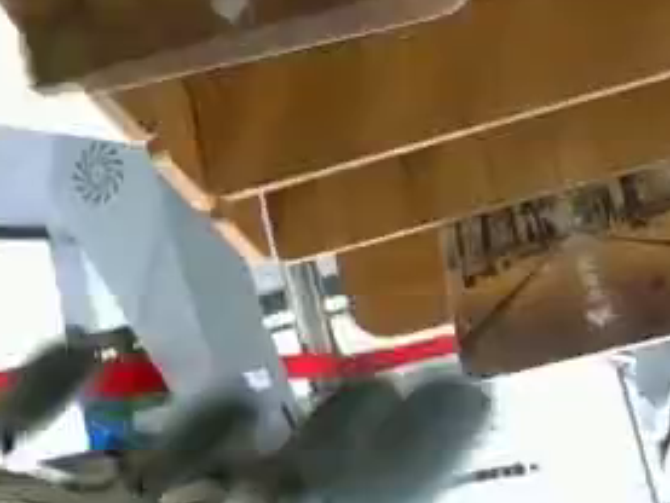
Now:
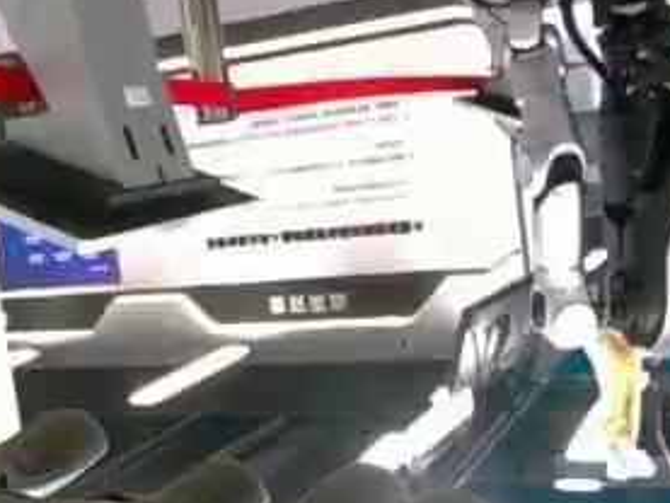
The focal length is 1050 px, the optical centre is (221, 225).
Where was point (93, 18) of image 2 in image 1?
[211, 308]
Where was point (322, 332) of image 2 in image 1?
out of view
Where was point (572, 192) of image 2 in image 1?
out of view
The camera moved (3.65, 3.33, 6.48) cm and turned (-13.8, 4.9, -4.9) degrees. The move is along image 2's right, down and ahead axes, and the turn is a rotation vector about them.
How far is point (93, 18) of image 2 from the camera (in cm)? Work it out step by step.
Same point in image 1: (211, 308)
Lens distortion: small
Corrected for the turn = (211, 308) rotated by (13.8, -4.9, 4.9) degrees = (124, 48)
Parallax in x = 124 - 93 = 31 px
Pixels from centre = 124 - 221 = -97 px
Depth = (focal length * move right - pixels from centre * move ahead) / parallax = (1050 * 3.65 - (-97) * 6.48) / 31 = (3832.5 - (-628.56)) / 31 = 4461.06 / 31 = 143.9 cm
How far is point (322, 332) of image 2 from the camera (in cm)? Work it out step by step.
Same point in image 1: out of view, so can't triangulate
Depth by eye: about 837.8 cm
